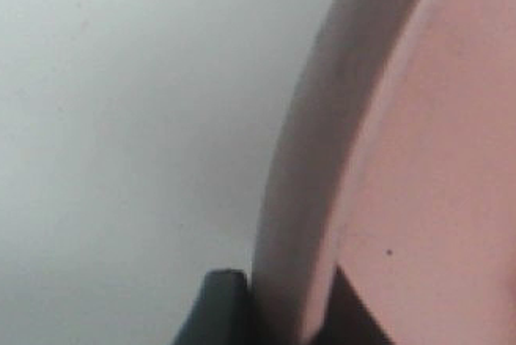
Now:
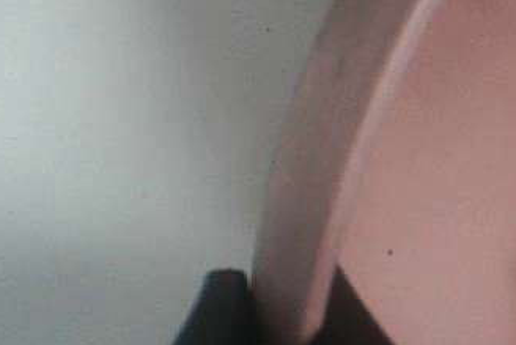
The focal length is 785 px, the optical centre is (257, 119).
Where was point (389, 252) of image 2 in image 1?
moved
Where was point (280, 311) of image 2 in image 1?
on the gripper
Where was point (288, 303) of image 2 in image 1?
on the gripper
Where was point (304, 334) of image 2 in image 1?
on the gripper
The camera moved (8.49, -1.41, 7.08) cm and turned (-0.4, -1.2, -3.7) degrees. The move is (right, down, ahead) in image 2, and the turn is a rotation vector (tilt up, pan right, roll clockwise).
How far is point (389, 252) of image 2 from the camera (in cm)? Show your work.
In image 1: it moved, so can't triangulate
Depth by eye ≈ 13.1 cm
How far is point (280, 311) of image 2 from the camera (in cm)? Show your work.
In image 1: it moves with the camera, so can't triangulate
Depth by eye ≈ 9.8 cm
